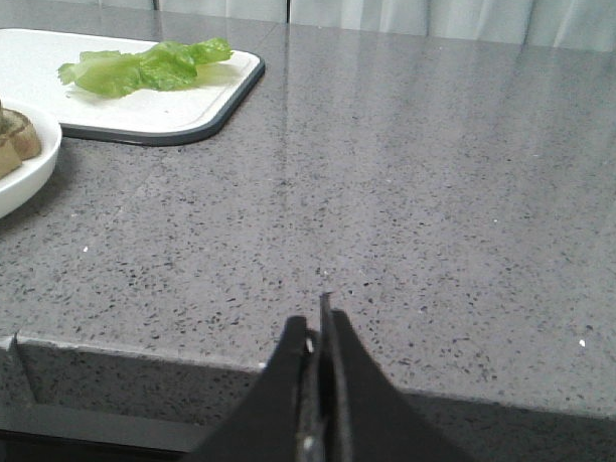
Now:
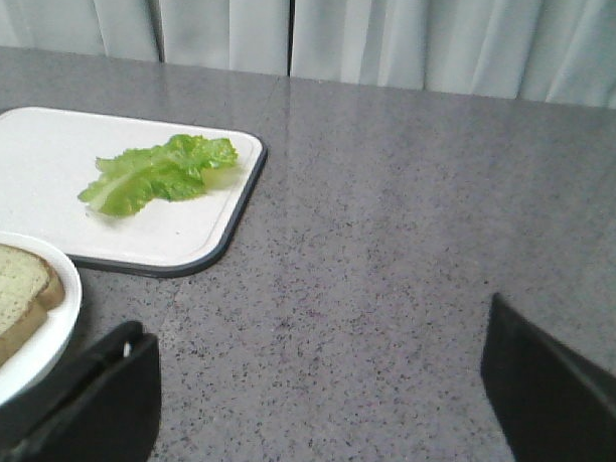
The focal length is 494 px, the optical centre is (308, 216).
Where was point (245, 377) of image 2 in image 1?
[241, 220]
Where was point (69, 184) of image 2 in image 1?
[52, 77]
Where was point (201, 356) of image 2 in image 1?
[191, 203]
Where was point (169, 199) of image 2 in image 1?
[158, 89]
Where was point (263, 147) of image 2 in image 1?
[260, 61]
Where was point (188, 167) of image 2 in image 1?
[181, 53]
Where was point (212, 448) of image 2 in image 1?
[202, 272]
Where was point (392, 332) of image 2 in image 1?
[407, 192]
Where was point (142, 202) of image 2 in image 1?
[128, 89]
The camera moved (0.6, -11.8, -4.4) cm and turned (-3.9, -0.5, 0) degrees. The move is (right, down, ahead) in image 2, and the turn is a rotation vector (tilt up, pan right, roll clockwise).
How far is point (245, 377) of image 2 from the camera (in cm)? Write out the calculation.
Match in image 1: (241, 220)
Lens distortion: small
Without the rotation = (241, 220) rotated by (3.9, 0.5, 0) degrees = (245, 186)
Parallax in y = 186 − 377 = -191 px
Pixels from centre = 186 − 216 = -30 px
Depth = (focal length × move down − pixels from centre × move ahead) ÷ parallax = (494 × (-11.8) − (-30) × (-4.4)) ÷ (-191) = (-5829.2 − 132) ÷ (-191) = -5961.2 ÷ (-191) = 31.2 cm
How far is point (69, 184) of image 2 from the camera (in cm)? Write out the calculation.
Match in image 1: (52, 77)
Lens distortion: small
Without the rotation = (52, 77) rotated by (3.9, 0.5, 0) degrees = (52, 41)
Parallax in y = 41 − 184 = -143 px
Pixels from centre = 41 − 216 = -175 px
Depth = (focal length × move down − pixels from centre × move ahead) ÷ parallax = (494 × (-11.8) − (-175) × (-4.4)) ÷ (-143) = (-5829.2 − 770) ÷ (-143) = -6599.2 ÷ (-143) = 46.1 cm
